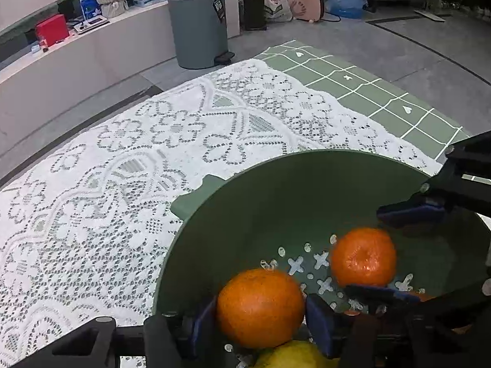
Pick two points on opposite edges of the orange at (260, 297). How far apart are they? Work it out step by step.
True size ≈ 4.0 cm
Opposite edges: (260, 268), (260, 349)
Size in the image = 349 - 268 = 81 px
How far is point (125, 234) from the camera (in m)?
0.248
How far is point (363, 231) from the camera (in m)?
0.195
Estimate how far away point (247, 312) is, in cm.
13.4
